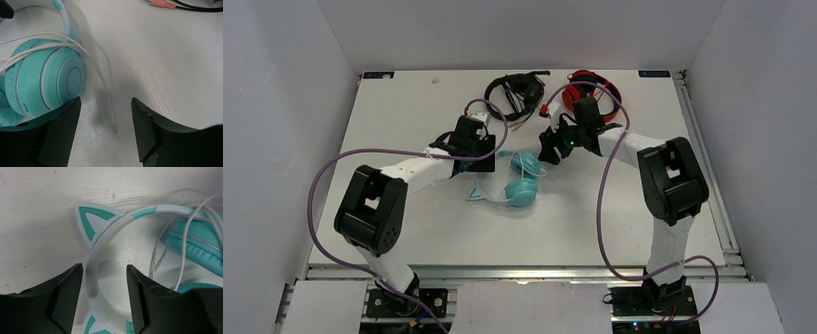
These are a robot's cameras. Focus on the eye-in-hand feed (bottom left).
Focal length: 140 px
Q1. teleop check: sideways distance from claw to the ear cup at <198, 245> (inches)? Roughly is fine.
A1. Right 4 inches.

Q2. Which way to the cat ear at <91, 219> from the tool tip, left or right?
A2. Left.

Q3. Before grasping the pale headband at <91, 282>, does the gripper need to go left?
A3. Yes.

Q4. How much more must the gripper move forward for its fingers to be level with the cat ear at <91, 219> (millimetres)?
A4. 39 millimetres.

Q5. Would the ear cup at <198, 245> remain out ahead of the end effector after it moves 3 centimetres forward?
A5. No.

